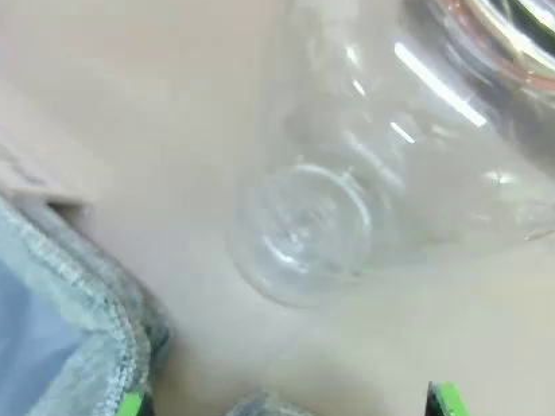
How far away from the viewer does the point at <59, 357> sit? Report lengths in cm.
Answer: The camera is 21.9 cm from the point at <59, 357>.
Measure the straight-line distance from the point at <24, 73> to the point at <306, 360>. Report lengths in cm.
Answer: Somewhere around 23.6 cm.
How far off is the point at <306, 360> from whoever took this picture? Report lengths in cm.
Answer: About 24.9 cm from the camera.
